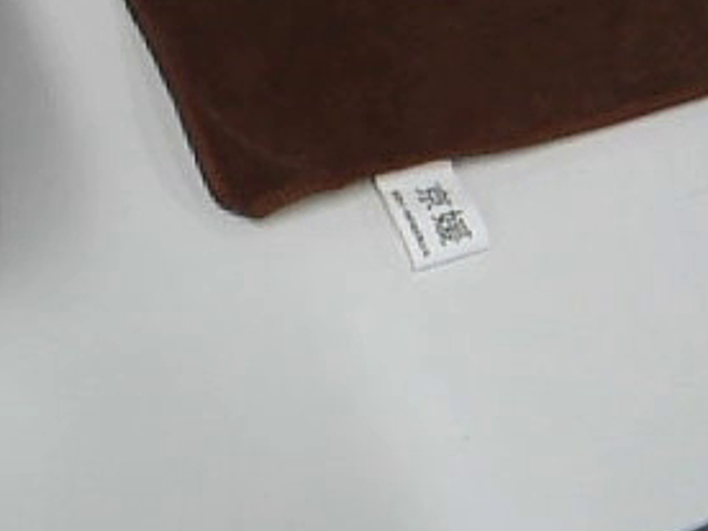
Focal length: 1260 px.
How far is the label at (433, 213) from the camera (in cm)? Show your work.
Actual size ≈ 2.5 cm
Opposite edges: (398, 230), (467, 197)
Size in pixels = sqrt((467 - 398)^2 + (230 - 197)^2) = 76 px
Depth = focal length * actual size / size in pixels = 1260 * 2.5 / 76 = 41.4 cm
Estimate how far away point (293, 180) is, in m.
0.40
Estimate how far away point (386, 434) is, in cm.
36.6
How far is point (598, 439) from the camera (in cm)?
36.4
